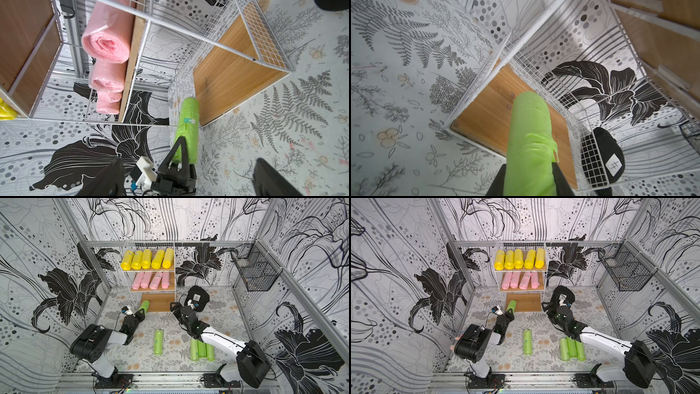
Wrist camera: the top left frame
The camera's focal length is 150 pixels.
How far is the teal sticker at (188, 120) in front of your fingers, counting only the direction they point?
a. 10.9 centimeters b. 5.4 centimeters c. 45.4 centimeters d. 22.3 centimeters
d. 22.3 centimeters
